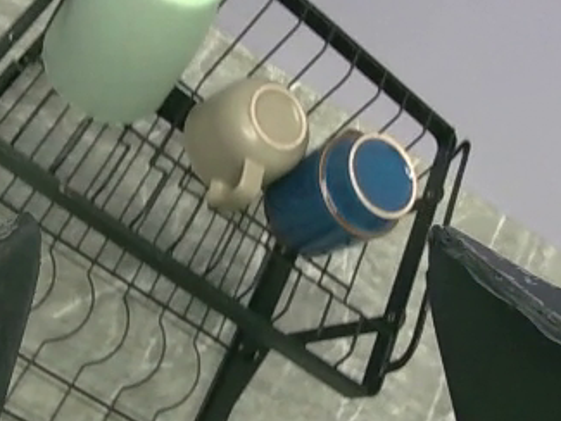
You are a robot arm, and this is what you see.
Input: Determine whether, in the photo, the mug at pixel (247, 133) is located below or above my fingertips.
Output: above
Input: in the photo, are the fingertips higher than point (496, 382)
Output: yes
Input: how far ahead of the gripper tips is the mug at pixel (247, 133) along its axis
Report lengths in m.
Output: 0.167 m
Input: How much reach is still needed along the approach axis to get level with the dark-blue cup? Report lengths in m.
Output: 0.140 m
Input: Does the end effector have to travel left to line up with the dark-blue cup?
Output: no
